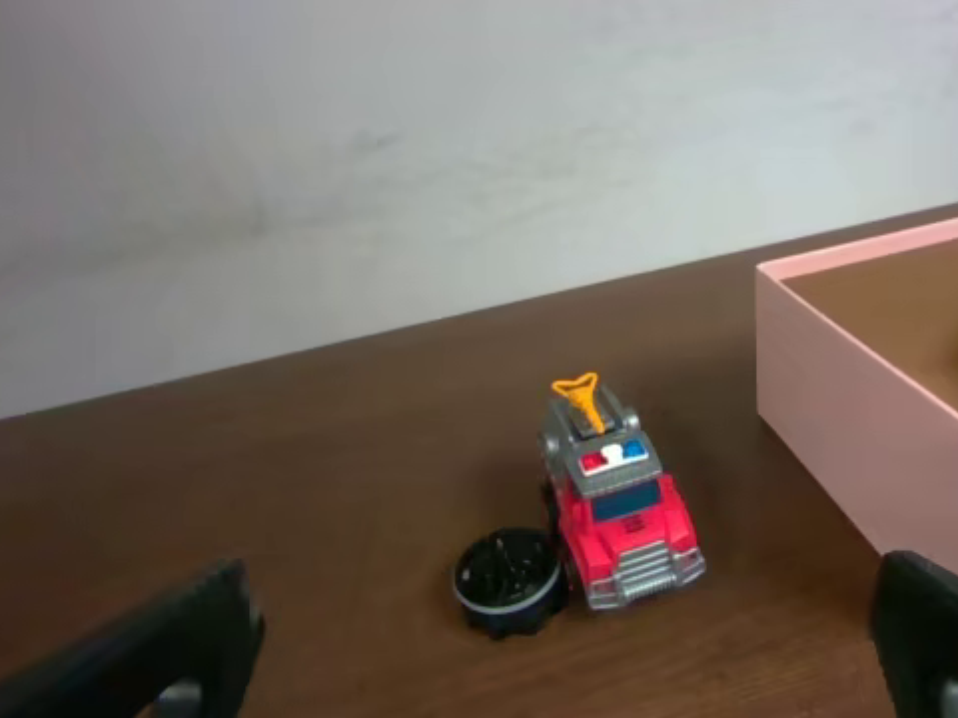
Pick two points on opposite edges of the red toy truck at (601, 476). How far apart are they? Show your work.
True size ≈ 11.4 cm
Edges: (561, 382), (650, 593)
Apparent size = √((650 - 561)² + (593 - 382)²) = 229 px
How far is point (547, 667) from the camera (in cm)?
28.1
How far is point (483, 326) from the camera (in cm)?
60.0
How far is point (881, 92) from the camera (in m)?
0.612
